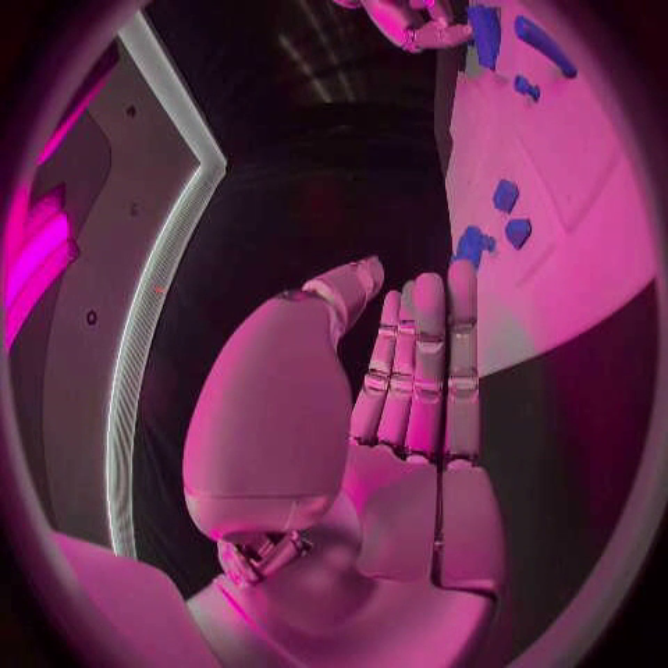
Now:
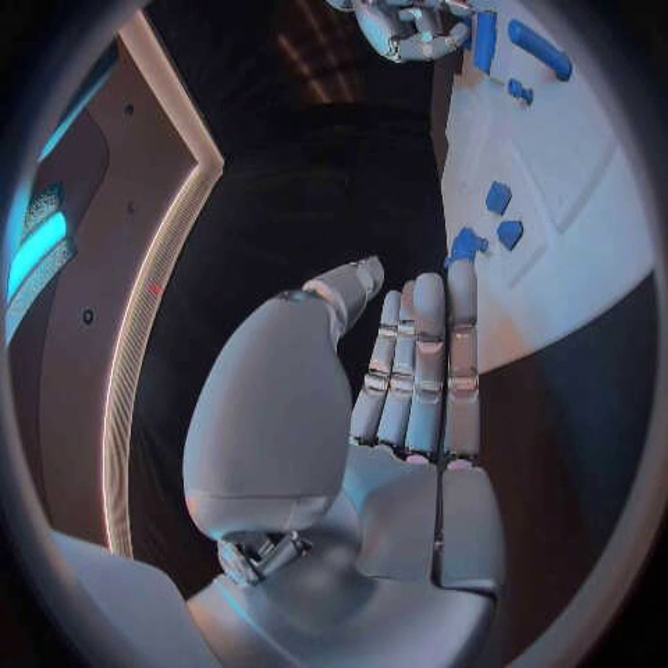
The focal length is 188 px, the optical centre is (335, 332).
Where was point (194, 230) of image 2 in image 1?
[196, 231]
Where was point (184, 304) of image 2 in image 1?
[187, 304]
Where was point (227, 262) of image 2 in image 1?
[230, 262]
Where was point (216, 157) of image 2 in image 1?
[218, 158]
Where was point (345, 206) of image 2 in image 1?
[348, 206]
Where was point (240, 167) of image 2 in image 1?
[242, 168]
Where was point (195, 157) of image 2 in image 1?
[197, 158]
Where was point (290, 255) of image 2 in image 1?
[293, 255]
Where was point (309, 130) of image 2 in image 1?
[311, 130]
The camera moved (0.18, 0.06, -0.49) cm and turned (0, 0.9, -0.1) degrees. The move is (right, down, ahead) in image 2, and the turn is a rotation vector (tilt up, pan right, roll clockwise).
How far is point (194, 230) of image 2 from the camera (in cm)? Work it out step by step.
Match in image 1: (196, 231)
Lens distortion: too large to triangulate
Depth ≈ 133.3 cm
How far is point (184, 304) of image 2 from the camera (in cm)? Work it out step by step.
Match in image 1: (187, 304)
Lens distortion: too large to triangulate
Depth ≈ 111.8 cm
